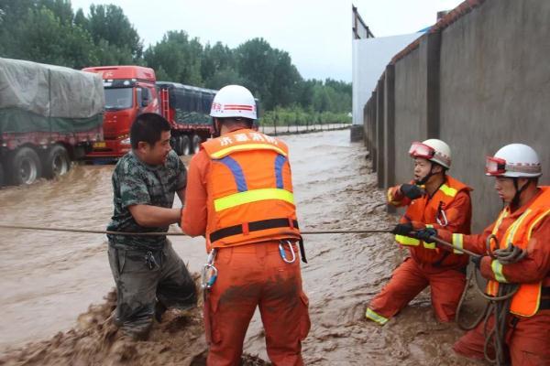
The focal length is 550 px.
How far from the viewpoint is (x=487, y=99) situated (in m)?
4.39

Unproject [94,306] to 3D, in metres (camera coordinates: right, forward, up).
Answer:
(-1.72, 5.28, -1.18)

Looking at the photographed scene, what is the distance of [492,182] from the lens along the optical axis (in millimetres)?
4281

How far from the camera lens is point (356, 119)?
105ft

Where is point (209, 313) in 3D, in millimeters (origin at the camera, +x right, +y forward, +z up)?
(-352, 2969, -701)

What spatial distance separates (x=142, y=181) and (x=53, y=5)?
46480 mm

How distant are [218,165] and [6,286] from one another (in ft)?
14.8

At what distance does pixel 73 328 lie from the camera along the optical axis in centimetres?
438

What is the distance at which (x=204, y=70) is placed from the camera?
6612 centimetres

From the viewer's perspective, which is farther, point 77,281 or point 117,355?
point 77,281

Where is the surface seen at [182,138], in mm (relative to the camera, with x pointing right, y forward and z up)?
(-3891, 23359, 1878)

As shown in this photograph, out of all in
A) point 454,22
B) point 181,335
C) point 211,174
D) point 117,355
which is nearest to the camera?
point 211,174

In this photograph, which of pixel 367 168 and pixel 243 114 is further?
pixel 367 168

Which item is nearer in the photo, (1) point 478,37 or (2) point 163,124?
(2) point 163,124

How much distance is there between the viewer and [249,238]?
2.80 meters

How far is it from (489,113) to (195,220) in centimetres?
264

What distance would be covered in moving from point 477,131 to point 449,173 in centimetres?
102

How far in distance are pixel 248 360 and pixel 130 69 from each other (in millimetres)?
16749

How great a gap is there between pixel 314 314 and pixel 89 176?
12.7 meters

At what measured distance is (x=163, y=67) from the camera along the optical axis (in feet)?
164

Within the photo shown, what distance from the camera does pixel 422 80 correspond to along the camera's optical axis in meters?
6.43

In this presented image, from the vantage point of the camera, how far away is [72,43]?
36.8m

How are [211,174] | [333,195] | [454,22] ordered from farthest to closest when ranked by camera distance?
[333,195] > [454,22] > [211,174]
